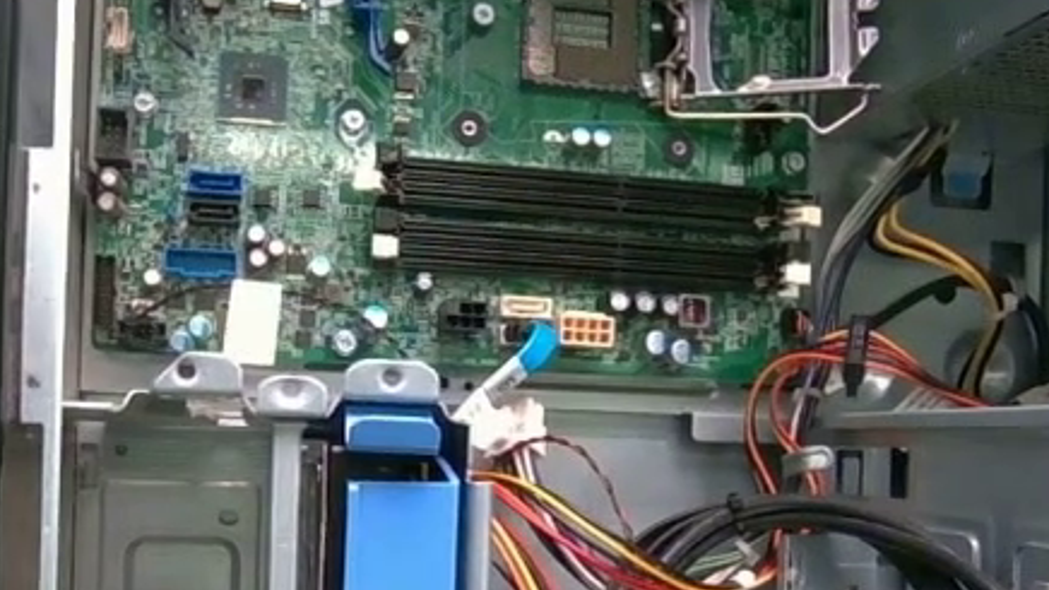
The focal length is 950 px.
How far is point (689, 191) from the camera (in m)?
0.325
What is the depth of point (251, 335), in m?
0.248
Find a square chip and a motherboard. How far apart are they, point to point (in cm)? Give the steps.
Square chip: at (583, 15), depth ≈ 32.3 cm
Motherboard: at (381, 66), depth ≈ 30.4 cm
Gap across the image ≈ 7.2 cm
Depth gap = 32.3 - 30.4 = 1.9 cm
Total distance = √(gap across the image² + depth gap²) = √(7.2² + 1.9²) = 7.4 cm
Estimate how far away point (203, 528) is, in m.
0.317
